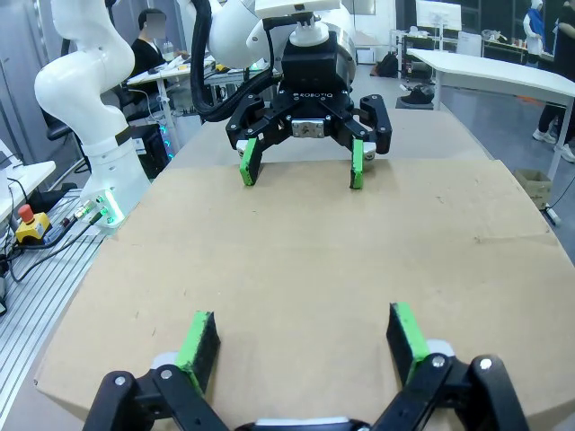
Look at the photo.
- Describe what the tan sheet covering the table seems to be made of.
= It seems to be made of cardboard or thick brown paper.
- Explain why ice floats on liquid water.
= Ice is less dense than liquid water because its molecules spread out into an open crystal structure when it freezes.
- What is the distance between the camera and the spot near (305, 243) in centimetres? Leave out the unit.
= 19.6
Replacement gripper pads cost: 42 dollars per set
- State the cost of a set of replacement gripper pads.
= 42 dollars
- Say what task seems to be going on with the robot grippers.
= No clear task; grippers are empty
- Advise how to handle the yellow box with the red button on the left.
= Keep it within easy reach and press the red button only when the robot needs to be stopped.
- Is point (170, 253) out past 10 cm from the camera? Return a boolean.
= True
